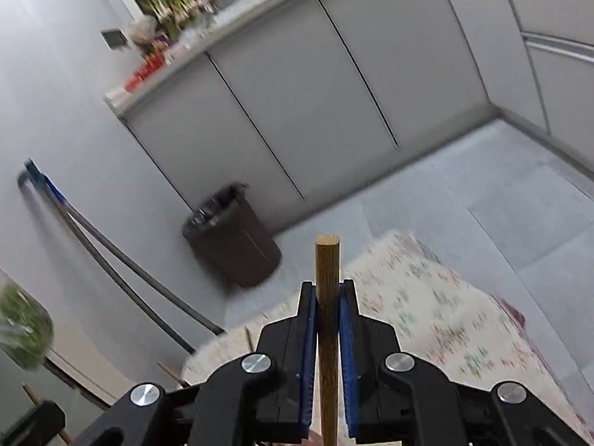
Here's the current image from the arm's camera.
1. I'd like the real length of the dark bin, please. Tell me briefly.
Probably 36.0 cm.
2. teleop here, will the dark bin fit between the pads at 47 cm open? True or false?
True
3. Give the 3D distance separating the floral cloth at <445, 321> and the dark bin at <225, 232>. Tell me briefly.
My estimate is 83.1 cm.
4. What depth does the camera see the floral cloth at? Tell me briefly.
Around 45.1 cm.
